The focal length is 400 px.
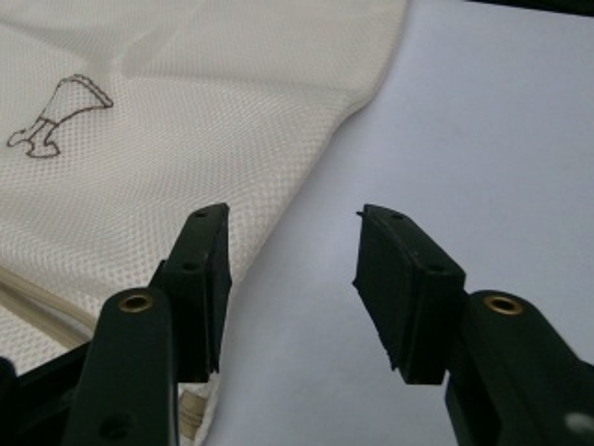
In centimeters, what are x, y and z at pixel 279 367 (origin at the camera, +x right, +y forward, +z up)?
(-0.8, 18.1, -6.5)

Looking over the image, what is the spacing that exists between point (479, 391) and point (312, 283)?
13.9 centimetres

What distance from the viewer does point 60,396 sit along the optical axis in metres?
0.06

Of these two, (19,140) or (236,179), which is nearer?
(236,179)

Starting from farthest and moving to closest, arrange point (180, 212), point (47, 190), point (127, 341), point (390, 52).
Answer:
point (390, 52), point (47, 190), point (180, 212), point (127, 341)

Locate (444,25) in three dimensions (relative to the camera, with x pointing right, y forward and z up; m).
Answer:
(0.118, 0.336, 0.160)

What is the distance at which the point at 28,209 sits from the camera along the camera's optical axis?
8.53 inches

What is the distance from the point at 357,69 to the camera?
0.30 metres

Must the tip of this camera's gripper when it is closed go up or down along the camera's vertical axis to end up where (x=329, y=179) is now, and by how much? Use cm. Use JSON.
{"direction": "up", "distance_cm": 3.3}

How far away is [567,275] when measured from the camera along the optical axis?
0.21 meters

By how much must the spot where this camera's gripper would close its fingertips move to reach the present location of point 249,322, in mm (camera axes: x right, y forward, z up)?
(-21, 80, -41)

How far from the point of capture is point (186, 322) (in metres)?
0.07

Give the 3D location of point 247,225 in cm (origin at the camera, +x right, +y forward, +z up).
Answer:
(-2.4, 18.9, -0.1)

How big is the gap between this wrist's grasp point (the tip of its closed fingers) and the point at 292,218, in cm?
11.5

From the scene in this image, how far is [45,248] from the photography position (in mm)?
193

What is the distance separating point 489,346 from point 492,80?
284 mm

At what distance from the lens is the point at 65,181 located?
0.776 ft

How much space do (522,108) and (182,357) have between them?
0.941 ft

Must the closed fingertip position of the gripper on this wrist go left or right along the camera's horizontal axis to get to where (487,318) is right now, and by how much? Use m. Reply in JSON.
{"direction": "right", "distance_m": 0.033}

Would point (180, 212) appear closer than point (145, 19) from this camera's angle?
Yes

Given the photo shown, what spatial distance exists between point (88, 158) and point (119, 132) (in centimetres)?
2.9

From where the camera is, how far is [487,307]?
7.3cm

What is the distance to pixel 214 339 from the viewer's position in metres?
0.08

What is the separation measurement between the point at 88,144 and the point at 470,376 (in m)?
0.26

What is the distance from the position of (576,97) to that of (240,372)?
284mm

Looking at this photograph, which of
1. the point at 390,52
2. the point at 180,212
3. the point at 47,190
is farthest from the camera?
the point at 390,52

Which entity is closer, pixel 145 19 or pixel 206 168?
pixel 206 168
